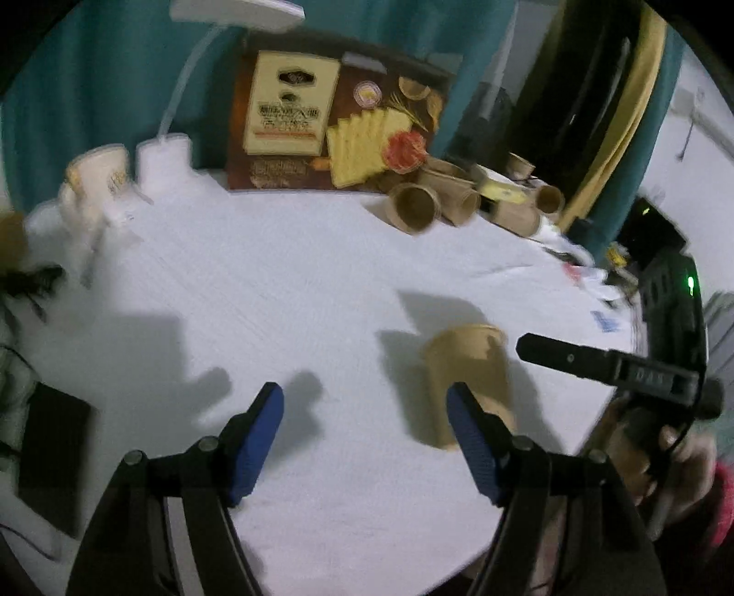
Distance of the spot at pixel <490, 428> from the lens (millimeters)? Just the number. 80
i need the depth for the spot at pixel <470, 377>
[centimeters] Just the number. 17.9
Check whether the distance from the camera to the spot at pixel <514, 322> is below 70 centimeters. Yes
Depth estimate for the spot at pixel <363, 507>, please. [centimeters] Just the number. 14.9
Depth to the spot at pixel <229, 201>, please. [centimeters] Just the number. 34.2
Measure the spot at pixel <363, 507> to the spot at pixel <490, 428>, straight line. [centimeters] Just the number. 11.8
